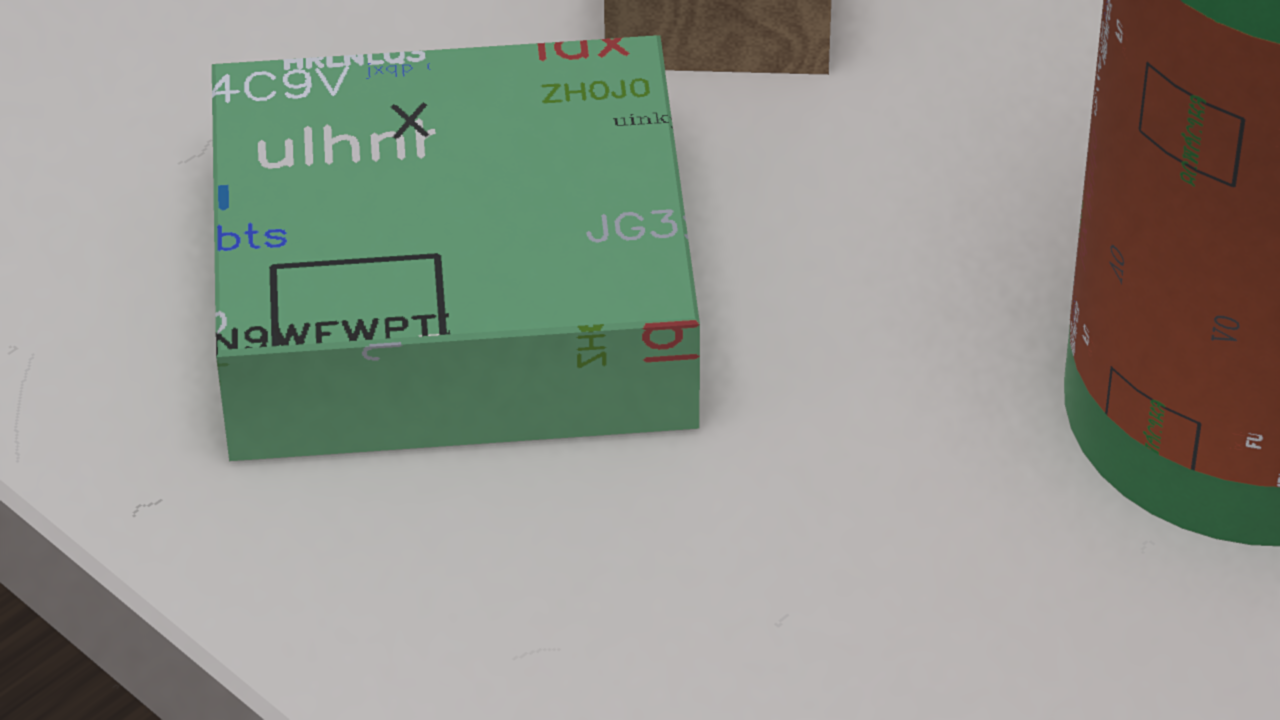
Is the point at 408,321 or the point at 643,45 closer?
the point at 408,321

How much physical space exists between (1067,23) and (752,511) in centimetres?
13.9

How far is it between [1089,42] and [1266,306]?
13.9 centimetres

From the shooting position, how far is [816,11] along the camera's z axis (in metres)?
0.72

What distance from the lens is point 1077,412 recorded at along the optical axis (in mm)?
658

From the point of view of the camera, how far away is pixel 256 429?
0.65 metres

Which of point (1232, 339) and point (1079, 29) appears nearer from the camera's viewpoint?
point (1232, 339)

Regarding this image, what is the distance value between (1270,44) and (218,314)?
0.611ft

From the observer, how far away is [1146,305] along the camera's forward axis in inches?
24.39

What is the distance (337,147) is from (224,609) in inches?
3.48

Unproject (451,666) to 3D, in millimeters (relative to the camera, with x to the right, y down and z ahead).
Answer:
(-31, 50, 628)

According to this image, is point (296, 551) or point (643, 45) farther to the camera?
point (643, 45)

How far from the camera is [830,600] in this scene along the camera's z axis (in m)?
0.64

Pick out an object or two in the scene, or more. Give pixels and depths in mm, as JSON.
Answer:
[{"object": "box", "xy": [450, 249], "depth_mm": 656}]

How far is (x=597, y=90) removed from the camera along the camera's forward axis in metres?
0.68

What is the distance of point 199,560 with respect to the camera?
2.115ft

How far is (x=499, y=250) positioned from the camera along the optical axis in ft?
2.15

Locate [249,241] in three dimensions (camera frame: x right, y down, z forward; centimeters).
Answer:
(-6.7, -2.0, 65.8)
